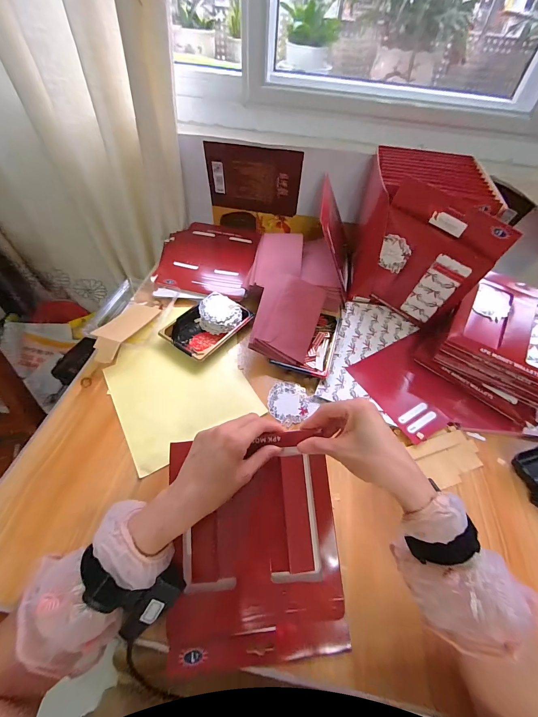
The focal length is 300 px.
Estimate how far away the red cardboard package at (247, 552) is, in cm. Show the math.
Opposite edges: (271, 459), (271, 665)
Real size ≈ 24.2 cm
Apparent size = 665 - 459 = 206 px
Depth = focal length × real size / apparent size = 300 × 24.2 / 206 = 35.2 cm
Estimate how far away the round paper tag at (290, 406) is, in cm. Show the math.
Opposite edges: (288, 381), (288, 426)
Real size ≈ 7.7 cm
Apparent size = 426 - 381 = 45 px
Depth = focal length × real size / apparent size = 300 × 7.7 / 45 = 51.3 cm
